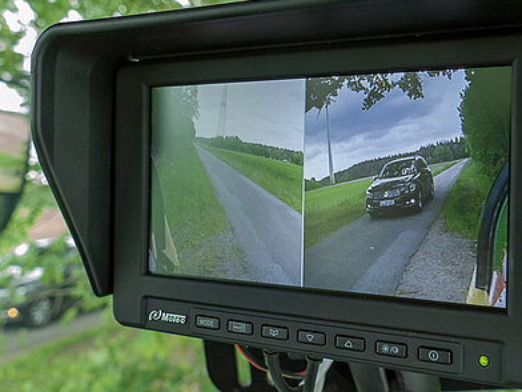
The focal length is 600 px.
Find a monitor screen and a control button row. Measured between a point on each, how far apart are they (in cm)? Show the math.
Monitor screen: pixel (334, 183), depth: about 25.2 cm
Control button row: pixel (320, 339), depth: about 25.6 cm
Difference in the image plane: about 6.7 cm
Depth difference = 25.6 - 25.2 = 0.4 cm
Total distance = sqrt(difference in the image plane^2 + depth difference^2) = sqrt(6.7^2 + 0.4^2) = 6.7 cm
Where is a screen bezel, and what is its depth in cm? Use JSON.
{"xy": [384, 312], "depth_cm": 24.6}
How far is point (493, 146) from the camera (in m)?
0.23
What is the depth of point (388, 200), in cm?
24.4
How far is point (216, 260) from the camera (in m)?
0.28
